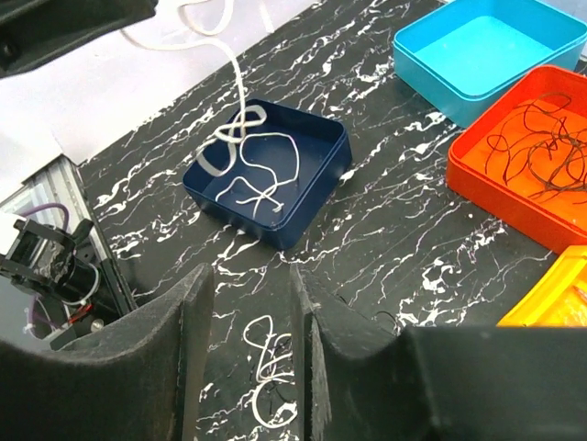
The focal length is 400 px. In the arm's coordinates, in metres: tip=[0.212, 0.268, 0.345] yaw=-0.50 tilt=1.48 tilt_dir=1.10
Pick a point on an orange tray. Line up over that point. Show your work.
Orange tray: at (562, 220)
Where the gripper would land: (356, 412)
Offset right in the picture ~ 0.232 m
Offset up in the picture ~ 0.149 m
Picture right, in the arm's axes = (cos(yaw), sin(yaw)) = (cos(-0.50), sin(-0.50)) = (0.878, -0.479)
Picture up, in the arm's axes = (-sin(yaw), cos(yaw)) = (0.479, 0.878)
Move = offset right * picture right + offset up * picture up = 0.232 * (0.878, -0.479) + 0.149 * (0.479, 0.878) = (0.275, 0.020) m
Goal = tip + move = (0.212, 0.268) + (0.275, 0.020) = (0.487, 0.288) m
Length of the move = sqrt(0.275**2 + 0.020**2) = 0.276 m
Lined up before the move (within 0.02 m)? 0.276 >= 0.02, so no
